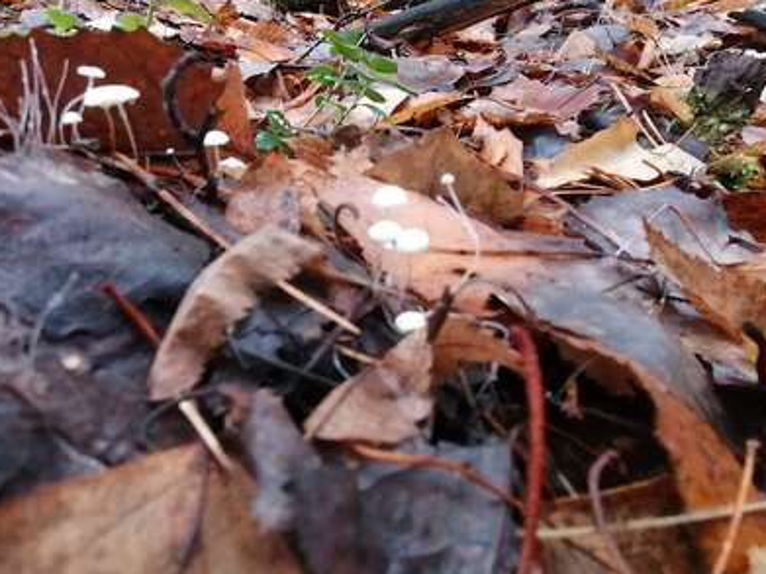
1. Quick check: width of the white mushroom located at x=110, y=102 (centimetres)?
Measured across, the white mushroom located at x=110, y=102 comes to 0.9 cm.
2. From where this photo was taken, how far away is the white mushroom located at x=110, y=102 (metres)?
Relative to the camera, the white mushroom located at x=110, y=102 sits at a depth of 0.154 m.
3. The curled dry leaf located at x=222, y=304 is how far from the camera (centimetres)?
Looking through the camera, the curled dry leaf located at x=222, y=304 is about 12.7 cm away.
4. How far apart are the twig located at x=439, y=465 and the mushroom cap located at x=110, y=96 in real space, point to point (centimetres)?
The mushroom cap located at x=110, y=96 lies at a distance from the twig located at x=439, y=465 of about 8.0 cm.
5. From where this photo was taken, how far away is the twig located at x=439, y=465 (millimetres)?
The twig located at x=439, y=465 has a depth from the camera of 119 mm.
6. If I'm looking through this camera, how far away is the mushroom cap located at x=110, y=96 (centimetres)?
Seen from the camera, the mushroom cap located at x=110, y=96 lies at a depth of 15.4 cm.
